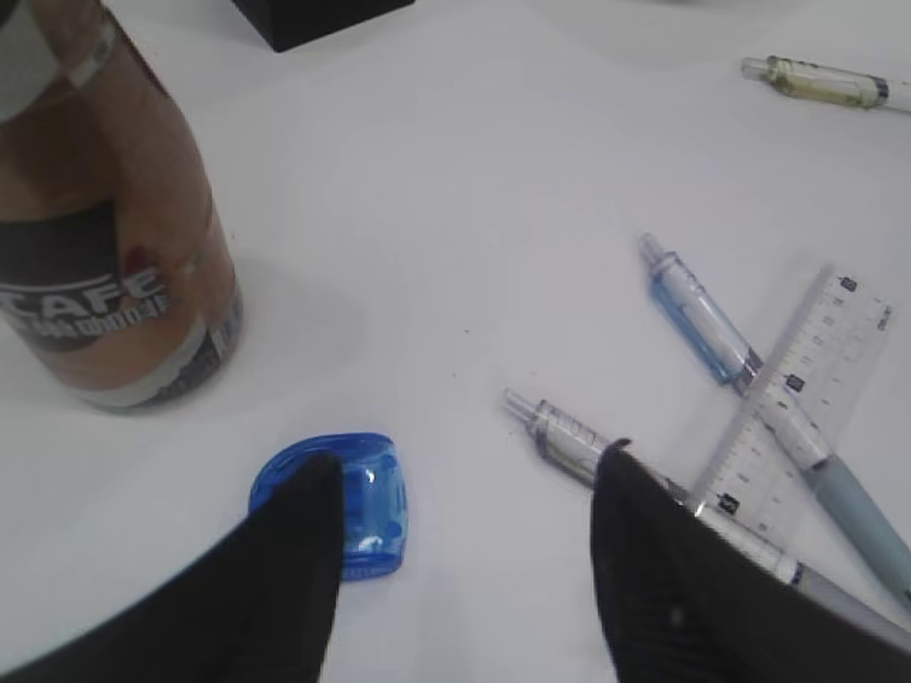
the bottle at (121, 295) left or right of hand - left
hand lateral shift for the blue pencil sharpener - left 2.5 centimeters
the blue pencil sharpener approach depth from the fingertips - 5.9 centimeters
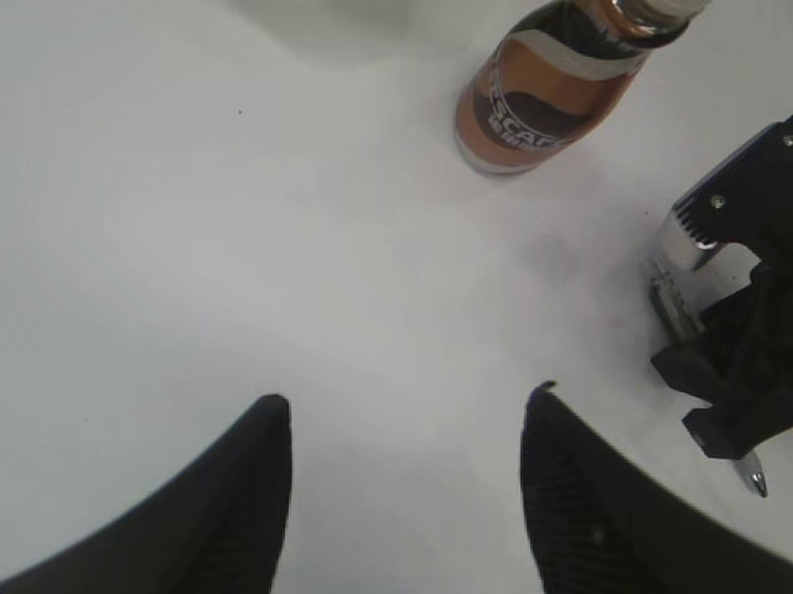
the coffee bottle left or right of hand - right
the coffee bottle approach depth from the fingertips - 15.3 centimeters
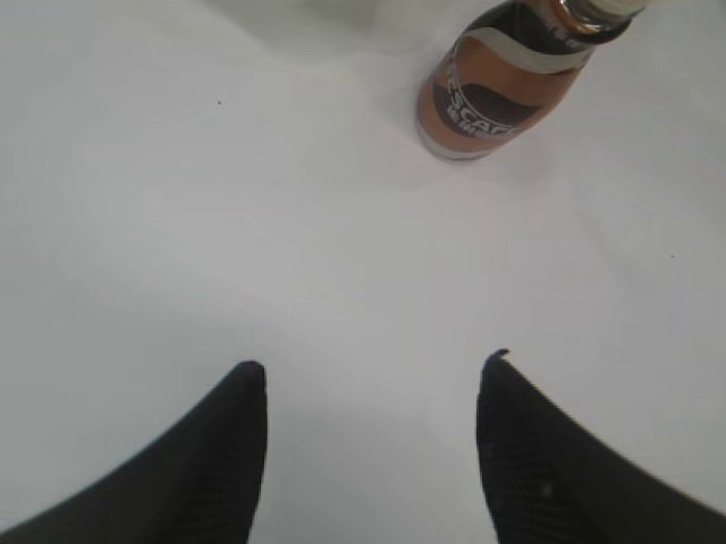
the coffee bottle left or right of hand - right
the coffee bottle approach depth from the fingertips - 15.1 centimeters
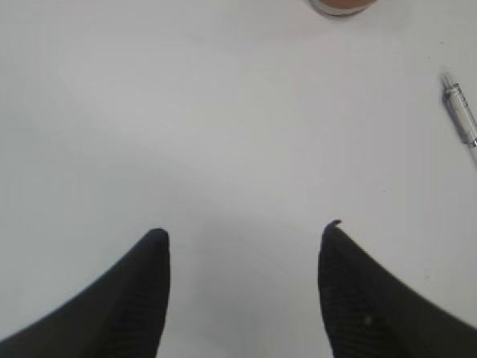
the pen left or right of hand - right
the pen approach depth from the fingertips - 21.4 centimeters
